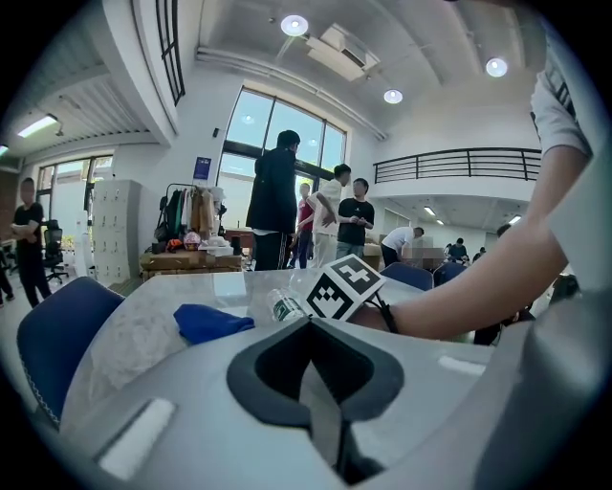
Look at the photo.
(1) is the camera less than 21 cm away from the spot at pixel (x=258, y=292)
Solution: No
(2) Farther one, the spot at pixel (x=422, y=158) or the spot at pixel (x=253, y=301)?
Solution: The spot at pixel (x=422, y=158), by depth.
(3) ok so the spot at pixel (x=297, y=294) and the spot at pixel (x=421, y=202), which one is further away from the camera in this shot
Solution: The spot at pixel (x=421, y=202) is the more distant one.
